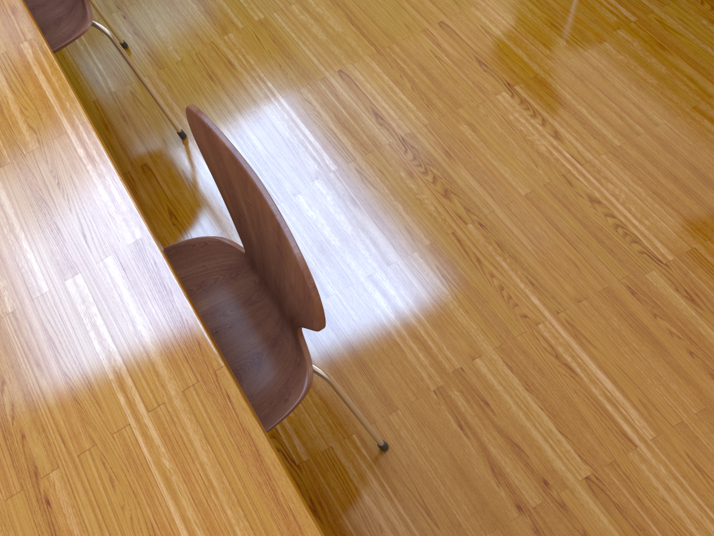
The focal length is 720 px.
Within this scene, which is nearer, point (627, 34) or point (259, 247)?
point (259, 247)

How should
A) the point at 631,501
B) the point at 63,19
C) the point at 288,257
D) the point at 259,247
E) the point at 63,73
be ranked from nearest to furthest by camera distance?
the point at 288,257, the point at 259,247, the point at 63,73, the point at 631,501, the point at 63,19

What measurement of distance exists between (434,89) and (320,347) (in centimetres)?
75

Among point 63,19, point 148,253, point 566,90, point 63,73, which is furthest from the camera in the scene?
point 566,90

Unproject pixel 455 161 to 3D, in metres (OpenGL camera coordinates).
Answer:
(0.24, 0.26, -1.74)

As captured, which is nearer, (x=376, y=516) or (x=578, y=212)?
(x=376, y=516)

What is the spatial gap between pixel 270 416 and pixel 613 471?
696mm

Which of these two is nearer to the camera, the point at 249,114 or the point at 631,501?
the point at 631,501

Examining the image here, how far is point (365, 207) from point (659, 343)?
0.71m

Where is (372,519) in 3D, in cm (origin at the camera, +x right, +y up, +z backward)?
(3, -48, -138)

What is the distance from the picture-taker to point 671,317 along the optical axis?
1.50 meters

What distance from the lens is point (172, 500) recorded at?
0.84 m

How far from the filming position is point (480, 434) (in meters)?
1.43

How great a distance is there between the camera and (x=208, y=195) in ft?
5.86

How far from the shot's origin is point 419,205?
66.9 inches

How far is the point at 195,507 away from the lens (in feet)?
2.73

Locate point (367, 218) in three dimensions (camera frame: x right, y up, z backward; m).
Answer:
(0.03, 0.12, -1.70)

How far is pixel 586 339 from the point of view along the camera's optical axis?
59.0 inches

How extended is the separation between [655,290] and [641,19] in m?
0.79

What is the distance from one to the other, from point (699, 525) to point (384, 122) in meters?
1.12

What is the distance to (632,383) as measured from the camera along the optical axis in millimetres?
1445

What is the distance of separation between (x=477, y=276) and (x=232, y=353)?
25.3 inches

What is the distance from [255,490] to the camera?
0.83 metres
